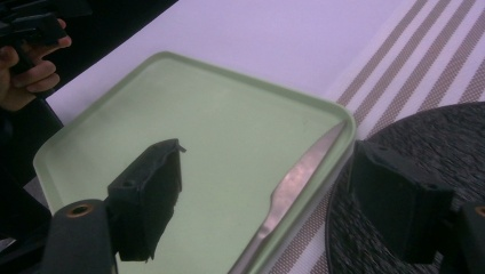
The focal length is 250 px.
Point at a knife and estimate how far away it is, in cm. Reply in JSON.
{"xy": [289, 186], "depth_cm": 20.8}
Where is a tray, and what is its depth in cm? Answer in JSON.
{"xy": [246, 123], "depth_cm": 27.5}
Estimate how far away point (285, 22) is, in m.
0.38
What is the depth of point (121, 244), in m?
0.07
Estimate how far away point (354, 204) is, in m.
0.17
